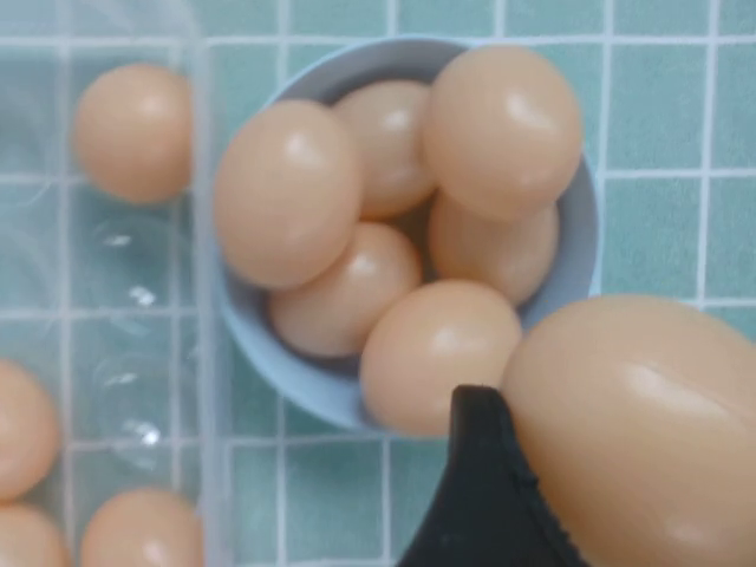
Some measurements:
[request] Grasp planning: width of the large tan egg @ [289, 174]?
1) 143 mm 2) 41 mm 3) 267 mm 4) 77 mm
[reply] 2) 41 mm
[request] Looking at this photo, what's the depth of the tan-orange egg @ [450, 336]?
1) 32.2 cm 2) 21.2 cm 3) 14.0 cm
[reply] 2) 21.2 cm
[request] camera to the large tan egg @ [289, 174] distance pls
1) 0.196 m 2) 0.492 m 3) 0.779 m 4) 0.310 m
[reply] 1) 0.196 m
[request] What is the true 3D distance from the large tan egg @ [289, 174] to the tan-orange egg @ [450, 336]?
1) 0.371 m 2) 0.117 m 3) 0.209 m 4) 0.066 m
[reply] 4) 0.066 m
